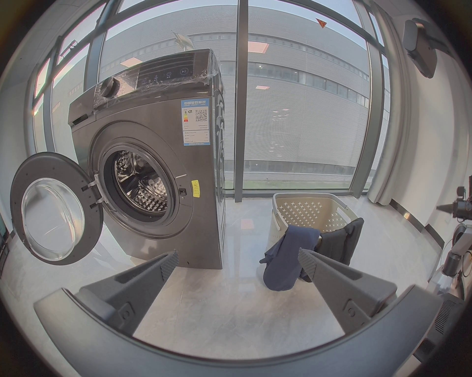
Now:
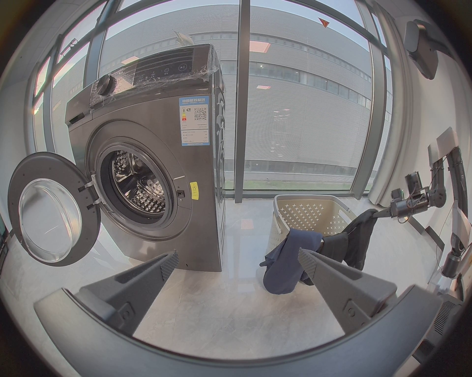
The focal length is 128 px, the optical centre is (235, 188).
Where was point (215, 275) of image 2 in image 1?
[216, 273]
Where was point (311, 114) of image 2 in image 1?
[310, 114]
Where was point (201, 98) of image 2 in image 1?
[202, 100]
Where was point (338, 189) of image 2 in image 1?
[337, 188]
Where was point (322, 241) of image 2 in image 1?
[320, 237]
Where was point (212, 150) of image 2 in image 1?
[212, 150]
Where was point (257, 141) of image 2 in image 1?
[256, 141]
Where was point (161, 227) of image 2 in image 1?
[163, 225]
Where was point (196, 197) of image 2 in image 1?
[197, 195]
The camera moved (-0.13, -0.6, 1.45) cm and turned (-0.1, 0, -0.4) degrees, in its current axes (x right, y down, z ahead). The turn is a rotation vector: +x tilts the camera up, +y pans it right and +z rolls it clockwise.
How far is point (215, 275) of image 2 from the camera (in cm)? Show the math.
Same point in image 1: (216, 273)
Lens distortion: too large to triangulate
Depth by eye ≈ 55.8 cm
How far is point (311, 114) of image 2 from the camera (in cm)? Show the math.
Same point in image 1: (310, 114)
Lens distortion: too large to triangulate
Depth by eye ≈ 93.3 cm
